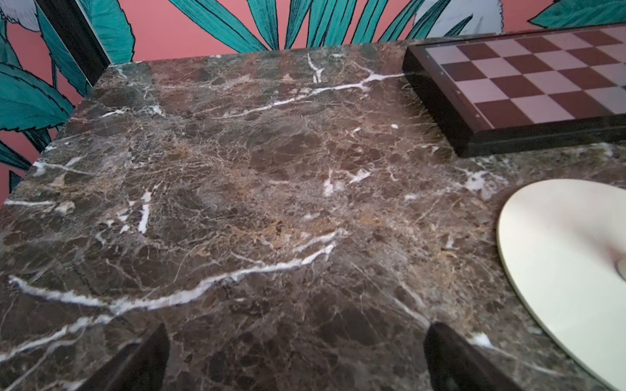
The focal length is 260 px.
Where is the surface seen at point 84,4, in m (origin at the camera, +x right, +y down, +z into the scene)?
(-0.307, -0.241, 0.319)

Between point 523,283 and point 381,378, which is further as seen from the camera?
point 523,283

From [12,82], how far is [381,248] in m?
0.414

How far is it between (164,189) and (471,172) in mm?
256

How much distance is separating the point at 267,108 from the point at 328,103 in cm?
6.6

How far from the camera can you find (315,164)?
0.763 ft

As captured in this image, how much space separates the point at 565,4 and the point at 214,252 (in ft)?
1.882

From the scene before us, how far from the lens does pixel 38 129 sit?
28.8 cm

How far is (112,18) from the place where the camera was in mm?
334

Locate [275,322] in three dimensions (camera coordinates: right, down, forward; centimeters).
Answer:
(-2.3, 7.0, 15.7)

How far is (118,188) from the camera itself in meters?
0.216

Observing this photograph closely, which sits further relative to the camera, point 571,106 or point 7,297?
point 571,106

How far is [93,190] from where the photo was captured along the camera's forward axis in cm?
21.4

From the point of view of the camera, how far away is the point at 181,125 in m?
0.266

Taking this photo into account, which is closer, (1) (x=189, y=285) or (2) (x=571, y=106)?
(1) (x=189, y=285)

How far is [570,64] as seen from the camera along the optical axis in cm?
26.6

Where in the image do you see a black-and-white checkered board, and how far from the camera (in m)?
[557,81], 0.250 m

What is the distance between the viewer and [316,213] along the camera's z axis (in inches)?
7.94
